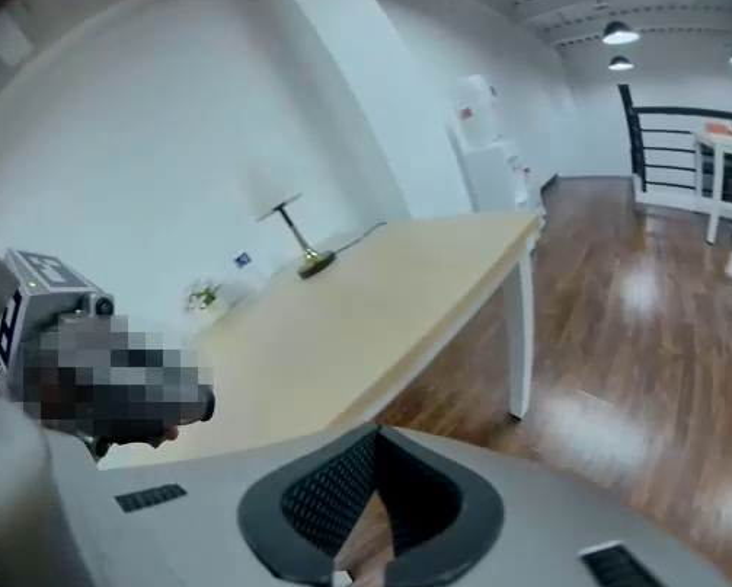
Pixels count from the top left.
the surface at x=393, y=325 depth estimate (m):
0.26
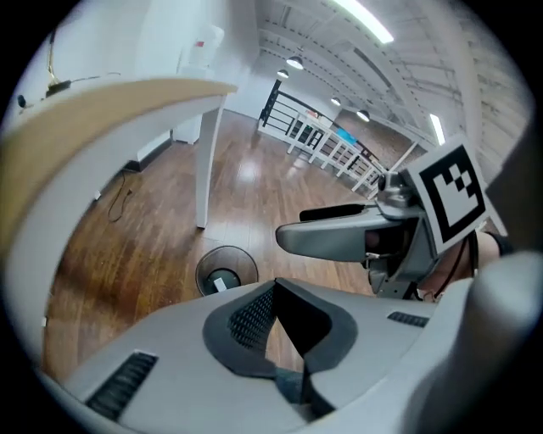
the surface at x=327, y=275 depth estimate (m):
0.95
